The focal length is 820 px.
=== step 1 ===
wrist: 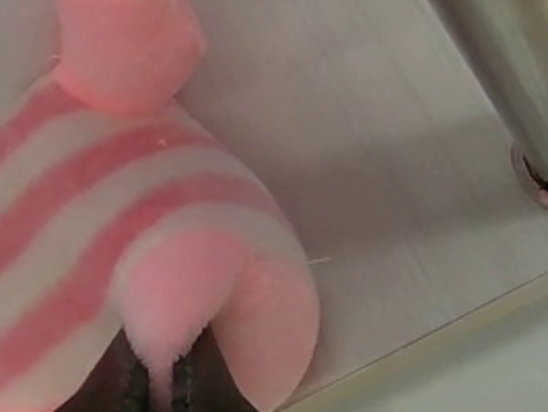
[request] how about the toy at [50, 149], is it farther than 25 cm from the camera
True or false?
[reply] False
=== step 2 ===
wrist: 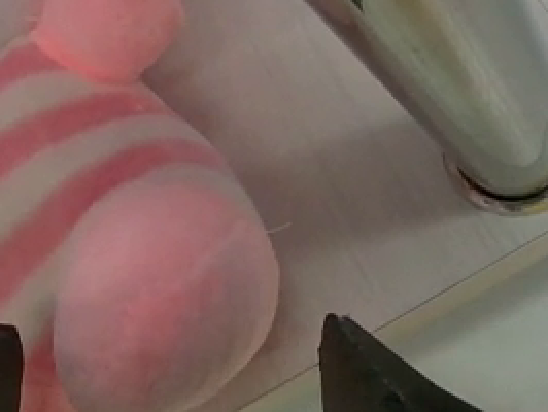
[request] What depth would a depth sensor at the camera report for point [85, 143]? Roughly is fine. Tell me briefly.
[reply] About 15 cm from the camera.
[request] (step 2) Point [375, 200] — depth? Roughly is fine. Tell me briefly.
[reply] Looks like 19 cm.
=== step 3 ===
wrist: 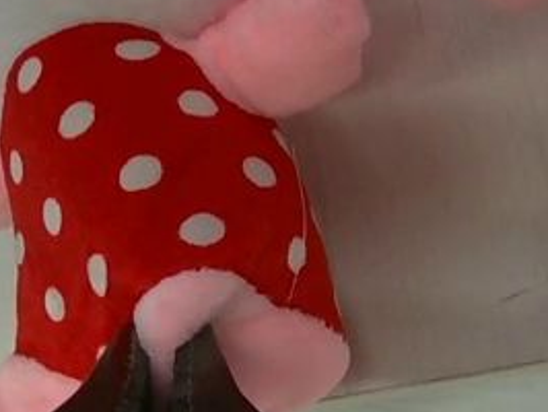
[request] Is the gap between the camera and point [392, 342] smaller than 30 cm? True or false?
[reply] True
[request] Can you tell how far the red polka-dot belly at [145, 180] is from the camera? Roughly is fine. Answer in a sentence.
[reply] It's roughly 15 cm from the lens.
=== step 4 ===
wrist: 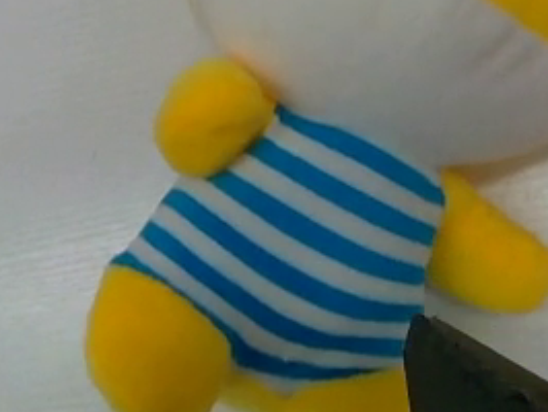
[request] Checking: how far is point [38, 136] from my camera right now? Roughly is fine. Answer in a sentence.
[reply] It's roughly 30 cm from the lens.
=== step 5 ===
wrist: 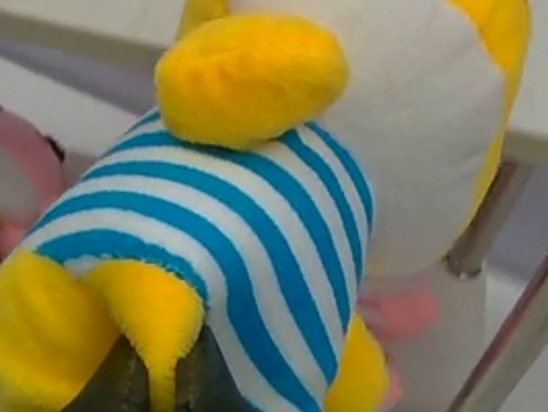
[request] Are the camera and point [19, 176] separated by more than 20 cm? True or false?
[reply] True
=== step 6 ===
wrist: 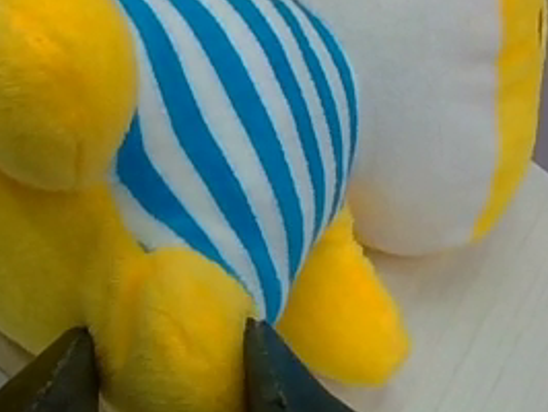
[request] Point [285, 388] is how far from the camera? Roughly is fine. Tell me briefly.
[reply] Maybe 11 cm.
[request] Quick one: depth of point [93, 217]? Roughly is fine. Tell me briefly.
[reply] Somewhere near 13 cm.
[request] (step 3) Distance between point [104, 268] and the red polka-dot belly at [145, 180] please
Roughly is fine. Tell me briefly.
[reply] About 2 cm apart.
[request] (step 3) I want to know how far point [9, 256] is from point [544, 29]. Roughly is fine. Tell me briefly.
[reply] Roughly 18 cm.
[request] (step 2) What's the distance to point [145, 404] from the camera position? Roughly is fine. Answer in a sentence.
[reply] The depth is 14 cm.
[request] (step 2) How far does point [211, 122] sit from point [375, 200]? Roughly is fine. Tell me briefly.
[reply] roughly 5 cm
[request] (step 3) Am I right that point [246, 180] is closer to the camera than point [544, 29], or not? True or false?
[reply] True
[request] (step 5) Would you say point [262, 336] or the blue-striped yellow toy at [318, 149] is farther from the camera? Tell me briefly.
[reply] Farther: the blue-striped yellow toy at [318, 149]
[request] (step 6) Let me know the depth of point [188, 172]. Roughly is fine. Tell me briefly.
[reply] Looks like 14 cm.
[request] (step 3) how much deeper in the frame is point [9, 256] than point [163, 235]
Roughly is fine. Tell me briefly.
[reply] 13 cm behind.
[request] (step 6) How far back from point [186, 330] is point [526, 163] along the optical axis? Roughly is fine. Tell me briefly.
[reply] Roughly 9 cm.
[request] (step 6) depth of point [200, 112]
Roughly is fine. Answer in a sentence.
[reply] It's roughly 14 cm from the lens.
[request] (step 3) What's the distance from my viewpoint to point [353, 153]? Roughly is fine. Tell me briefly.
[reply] About 21 cm from the camera.
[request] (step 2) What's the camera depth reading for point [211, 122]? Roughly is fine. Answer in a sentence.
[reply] I'd say 22 cm.
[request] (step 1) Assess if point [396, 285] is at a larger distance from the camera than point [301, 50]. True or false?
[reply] False
